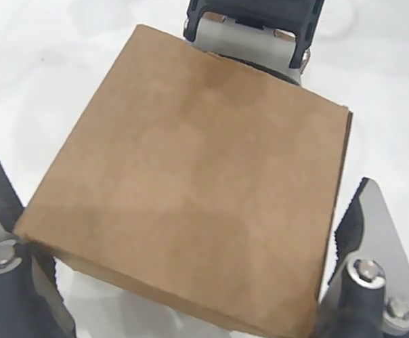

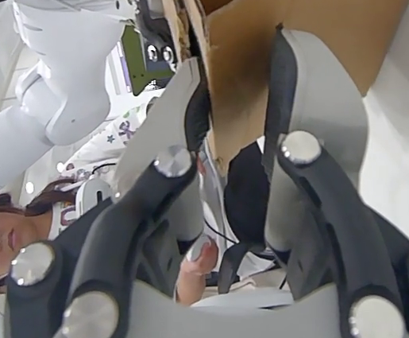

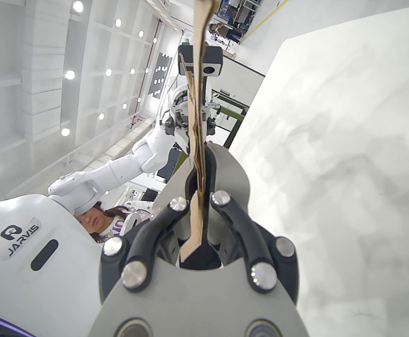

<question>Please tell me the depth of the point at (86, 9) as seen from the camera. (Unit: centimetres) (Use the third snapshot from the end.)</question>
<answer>21.2cm</answer>
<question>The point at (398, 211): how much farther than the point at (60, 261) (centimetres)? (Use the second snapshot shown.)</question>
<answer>9.8cm</answer>
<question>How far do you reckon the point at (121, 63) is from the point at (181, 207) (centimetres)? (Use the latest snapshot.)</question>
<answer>656.2cm</answer>
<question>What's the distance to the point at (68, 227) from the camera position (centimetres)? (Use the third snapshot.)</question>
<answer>42.3cm</answer>
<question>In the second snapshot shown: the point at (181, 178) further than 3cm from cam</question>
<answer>yes</answer>
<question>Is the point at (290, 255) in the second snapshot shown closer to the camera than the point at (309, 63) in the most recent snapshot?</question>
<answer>yes</answer>
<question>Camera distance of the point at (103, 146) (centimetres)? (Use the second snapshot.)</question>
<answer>99.7cm</answer>
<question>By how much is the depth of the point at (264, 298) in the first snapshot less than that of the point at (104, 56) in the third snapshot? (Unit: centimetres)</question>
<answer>438.6cm</answer>
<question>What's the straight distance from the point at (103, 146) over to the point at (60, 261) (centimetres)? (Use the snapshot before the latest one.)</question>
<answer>94.8cm</answer>
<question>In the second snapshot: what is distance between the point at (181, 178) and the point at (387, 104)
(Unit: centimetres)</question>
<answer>11.5cm</answer>
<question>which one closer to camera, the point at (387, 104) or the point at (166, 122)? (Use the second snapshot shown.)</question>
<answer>the point at (166, 122)</answer>
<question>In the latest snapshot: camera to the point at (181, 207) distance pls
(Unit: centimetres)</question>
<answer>8.4cm</answer>
